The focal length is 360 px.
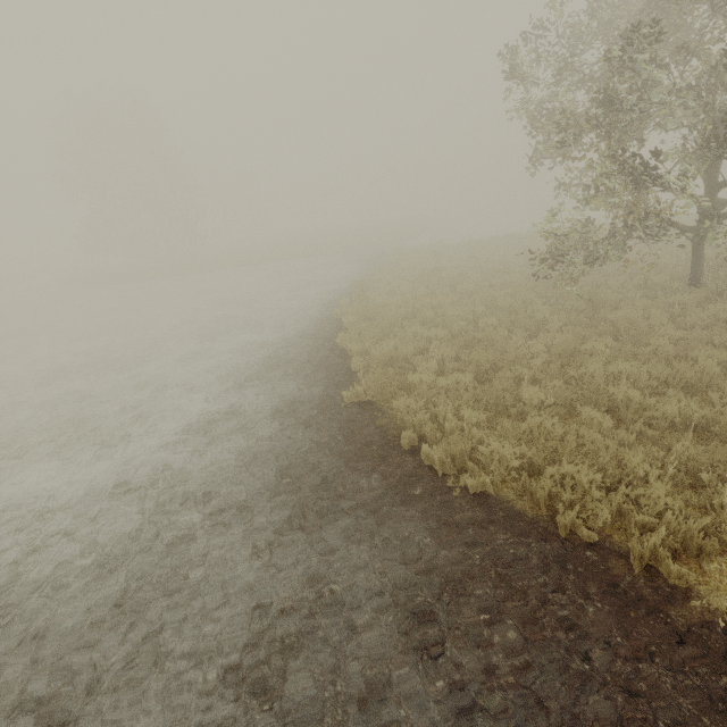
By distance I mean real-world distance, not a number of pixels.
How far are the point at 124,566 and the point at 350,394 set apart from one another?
450 centimetres

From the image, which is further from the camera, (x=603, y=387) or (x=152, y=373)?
(x=152, y=373)

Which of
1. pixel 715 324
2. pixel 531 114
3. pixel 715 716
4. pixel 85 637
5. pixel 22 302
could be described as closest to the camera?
pixel 715 716

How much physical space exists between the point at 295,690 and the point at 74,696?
2.15m

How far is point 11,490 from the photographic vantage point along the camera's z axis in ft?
21.8

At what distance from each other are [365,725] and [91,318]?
24.8 m

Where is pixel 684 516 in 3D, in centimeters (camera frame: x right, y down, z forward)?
(361, 172, 409)

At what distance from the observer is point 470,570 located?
13.0ft

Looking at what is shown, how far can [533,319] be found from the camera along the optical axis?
9961 mm

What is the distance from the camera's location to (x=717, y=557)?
3.68 metres

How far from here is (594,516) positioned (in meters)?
4.16

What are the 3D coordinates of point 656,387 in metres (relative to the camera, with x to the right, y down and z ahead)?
(5.17, 0.43, 6.43)

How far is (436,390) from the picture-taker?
22.6 feet

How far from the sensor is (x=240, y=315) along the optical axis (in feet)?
53.7

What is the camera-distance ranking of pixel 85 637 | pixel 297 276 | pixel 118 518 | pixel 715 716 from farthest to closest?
pixel 297 276 → pixel 118 518 → pixel 85 637 → pixel 715 716

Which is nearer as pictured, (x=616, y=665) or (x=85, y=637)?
(x=616, y=665)

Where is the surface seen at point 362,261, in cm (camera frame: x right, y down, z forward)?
(-4, -709, 2534)

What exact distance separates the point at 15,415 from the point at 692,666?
45.6ft

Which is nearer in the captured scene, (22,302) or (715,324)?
(715,324)

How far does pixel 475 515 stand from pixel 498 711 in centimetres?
195

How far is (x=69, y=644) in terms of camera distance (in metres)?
3.89
